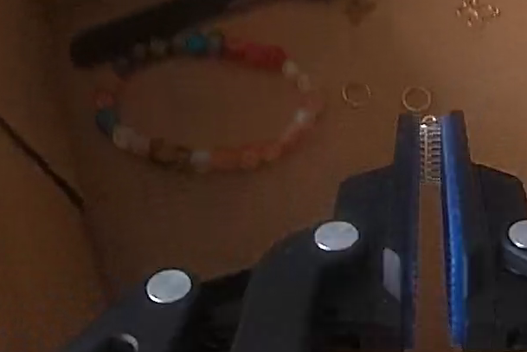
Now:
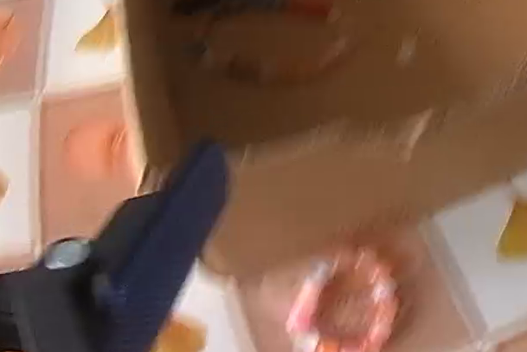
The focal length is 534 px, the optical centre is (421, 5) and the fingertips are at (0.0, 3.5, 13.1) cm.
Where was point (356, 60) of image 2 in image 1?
[324, 135]
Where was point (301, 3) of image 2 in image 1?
[246, 47]
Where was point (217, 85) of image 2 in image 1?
[140, 177]
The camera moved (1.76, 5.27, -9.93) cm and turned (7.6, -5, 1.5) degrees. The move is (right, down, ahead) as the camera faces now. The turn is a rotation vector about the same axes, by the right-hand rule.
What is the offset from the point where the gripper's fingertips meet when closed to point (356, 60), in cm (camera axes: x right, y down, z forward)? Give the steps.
Match in image 1: (324, 135)
Lens distortion: small
Corrected for the turn = (324, 135) rotated by (-7.6, 5, -1.5) degrees = (373, 213)
Disparity in y = 213 − 60 = 153 px
Pixels from centre = 213 − 5 = 208 px
Depth = (focal length × move down − pixels from centre × move ahead) / disparity = (534 × 5.27 − 208 × (-9.93)) / 153 = (2814.18 − (-2065.44)) / 153 = 4879.62 / 153 = 31.9 cm
Right of the camera = (x − centre x) × depth / focal length = (356 − 421) × 31.9 / 534 = -3.9 cm
Down from the camera = (y − centre y) × depth / focal length = (60 − 5) × 31.9 / 534 = 3.3 cm
From the fingertips = (right, down, depth) − fingertips = (-3.9, 3.3, 31.9) − (0.0, 3.5, 13.1) = (-3.9, -0.2, 18.8) cm
Between the fingers? no
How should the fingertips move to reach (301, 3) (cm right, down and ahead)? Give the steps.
Match in image 1: (246, 47)
Lens distortion: small
Corrected for the turn = (246, 47) rotated by (-7.6, 5, -1.5) degrees = (296, 122)
Disparity in y = 122 − 3 = 119 px
Pixels from centre = 122 − 5 = 117 px
Depth = (focal length × move down − pixels from centre × move ahead) / disparity = (534 × 5.27 − 117 × (-9.93)) / 119 = (2814.18 − (-1161.81)) / 119 = 3975.99 / 119 = 33.4 cm
Right of the camera = (x − centre x) × depth / focal length = (301 − 421) × 33.4 / 534 = -7.5 cm
Down from the camera = (y − centre y) × depth / focal length = (3 − 5) × 33.4 / 534 = -0.1 cm
From the fingertips = (right, down, depth) − fingertips = (-7.5, -0.1, 33.4) − (0.0, 3.5, 13.1) = (-7.5, -3.6, 20.3) cm
Between the fingers? no
